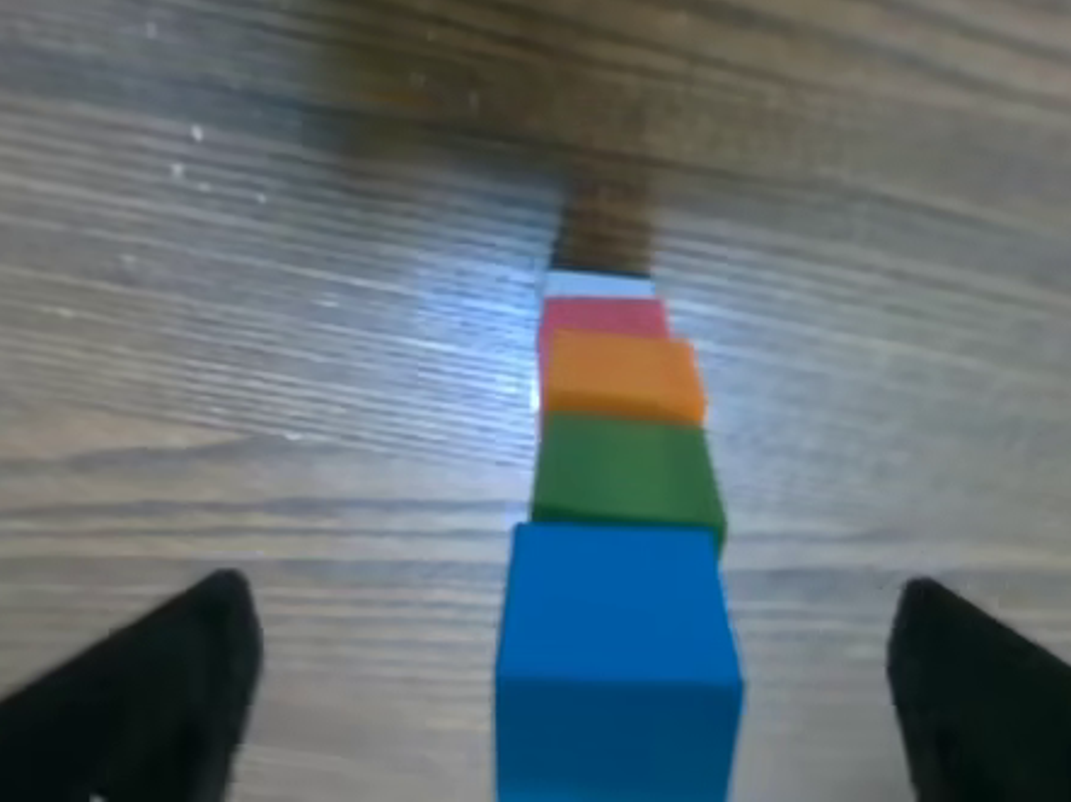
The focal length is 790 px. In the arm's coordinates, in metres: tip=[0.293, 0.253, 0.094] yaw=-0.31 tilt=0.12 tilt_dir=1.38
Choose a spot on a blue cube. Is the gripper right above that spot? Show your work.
Blue cube: pixel (617, 643)
Going straight down, the gripper lands at: (571, 618)
Error right in the image ≈ 0.005 m
Error up in the image ≈ 0.006 m, after correcting for the viewing angle (in raw pixels, the point is below the landing spot)
Image right, in the arm's axes = (cos(yaw), sin(yaw)) = (cos(-0.31), sin(-0.31)) = (0.952, -0.305)
Image up, in the arm's axes = (-sin(yaw), cos(yaw)) = (0.305, 0.952)
Move = error right × image right + error up × image up = 0.005 × (0.952, -0.305) + 0.006 × (0.305, 0.952) = (0.007, 0.004) m
New position = tip + move = (0.293, 0.253) + (0.007, 0.004) = (0.300, 0.257) m
Distance to move = √(0.007² + 0.004²) = 0.008 m
Lined up (within 0.02 m)? 0.008 < 0.02, so yes
